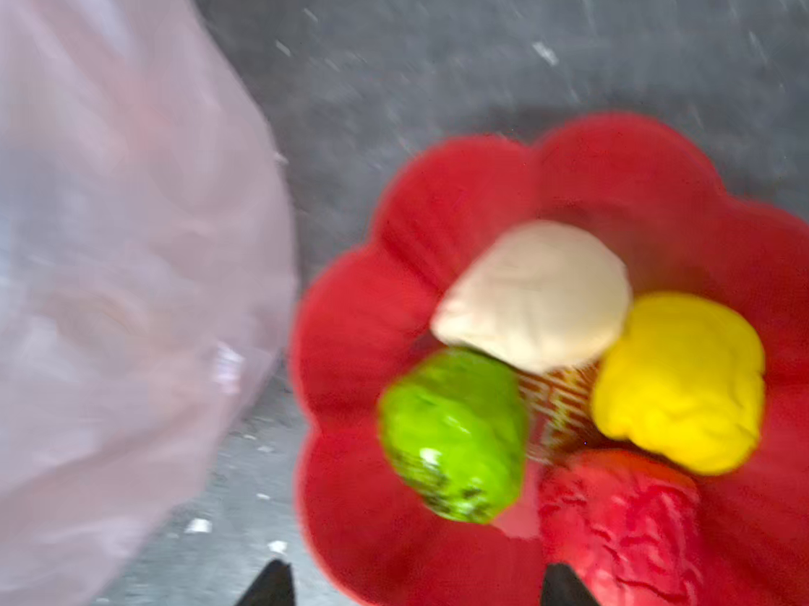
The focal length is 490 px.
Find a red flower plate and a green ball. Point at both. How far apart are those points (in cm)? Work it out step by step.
Red flower plate: pixel (431, 210), depth ≈ 25.0 cm
Green ball: pixel (452, 435), depth ≈ 19.9 cm
Difference across the image ≈ 9.6 cm
Depth difference = 25.0 - 19.9 = 5.1 cm
Distance = √(difference across the image² + depth difference²) = √(9.6² + 5.1²) = 10.9 cm
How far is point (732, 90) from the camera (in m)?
0.261
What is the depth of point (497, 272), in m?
0.223
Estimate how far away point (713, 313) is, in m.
0.199
